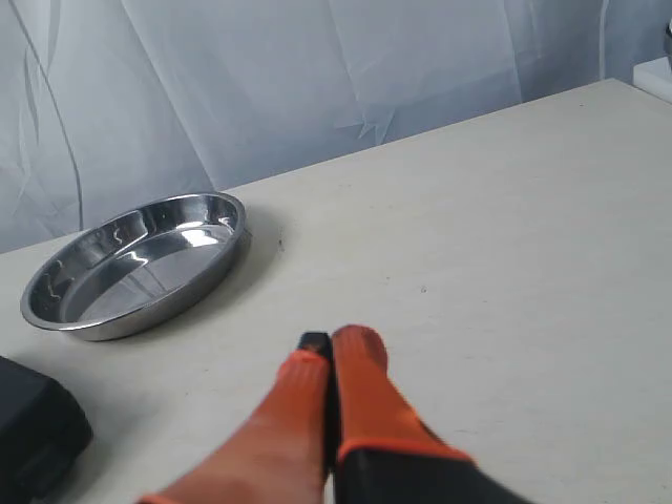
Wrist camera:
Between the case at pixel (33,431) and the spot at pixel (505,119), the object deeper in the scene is the spot at pixel (505,119).
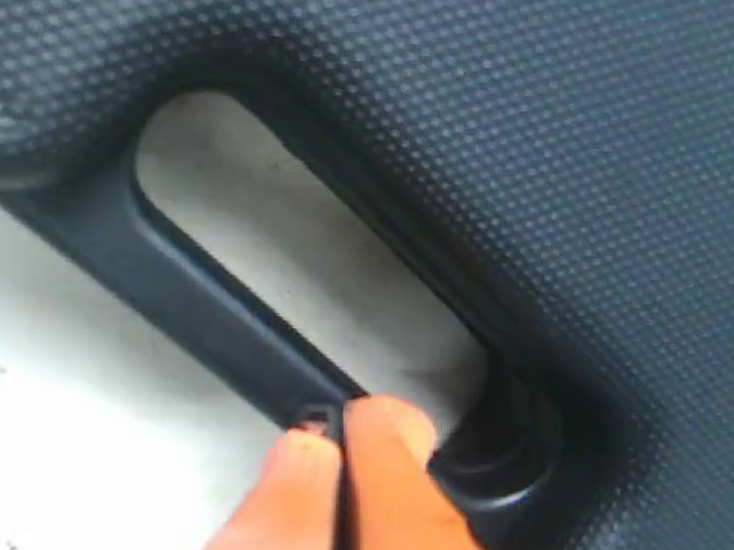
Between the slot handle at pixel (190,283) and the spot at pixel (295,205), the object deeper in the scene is the spot at pixel (295,205).
